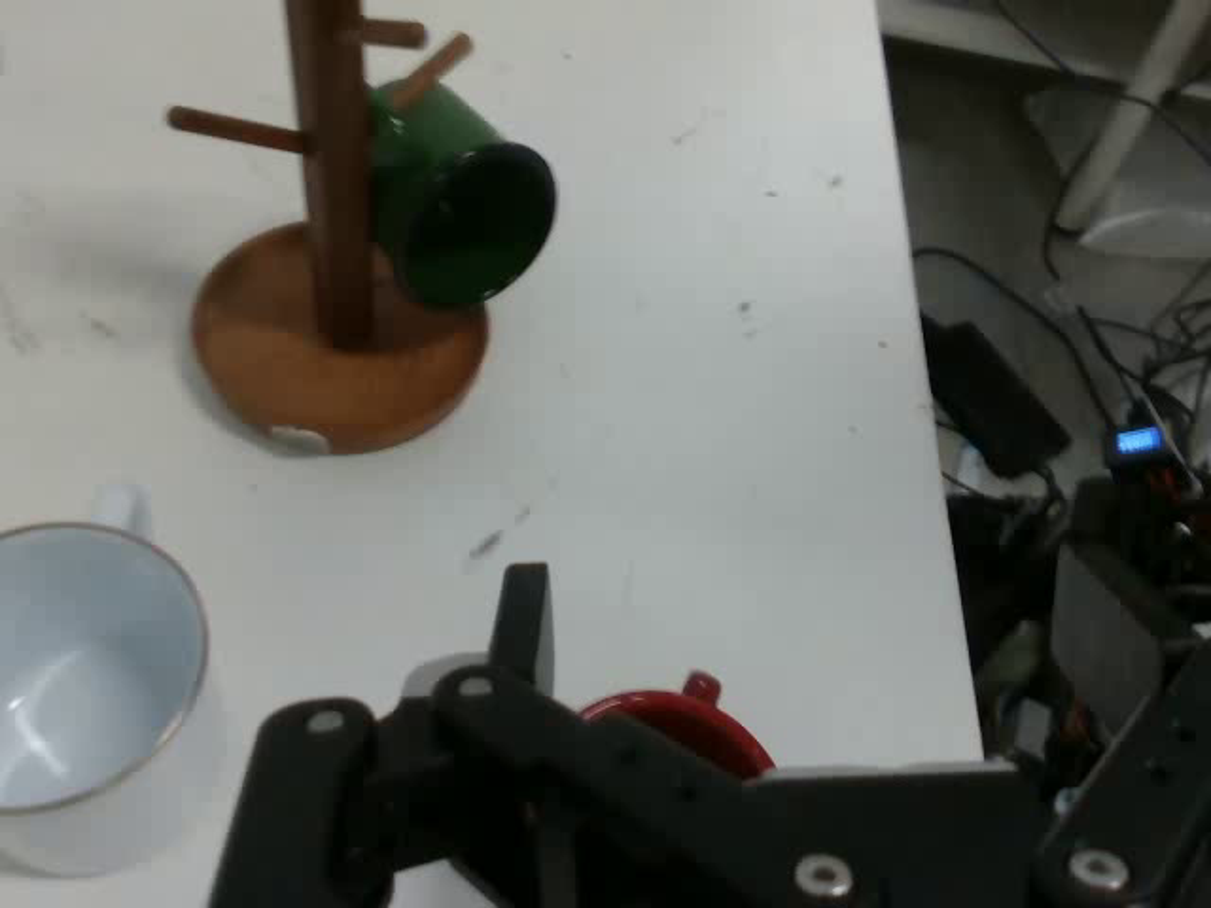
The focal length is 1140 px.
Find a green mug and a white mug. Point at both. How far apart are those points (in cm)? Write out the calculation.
Green mug: pixel (460, 197), depth ≈ 55.3 cm
White mug: pixel (110, 746), depth ≈ 46.4 cm
Offset across the image ≈ 27.4 cm
Depth offset = 55.3 - 46.4 = 8.9 cm
Total distance = √(offset across the image² + depth offset²) = √(27.4² + 8.9²) = 28.8 cm
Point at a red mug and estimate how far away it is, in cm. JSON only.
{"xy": [687, 717], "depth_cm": 42.9}
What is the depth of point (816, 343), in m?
0.678
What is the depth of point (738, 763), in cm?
41.7
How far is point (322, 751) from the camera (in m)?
0.124
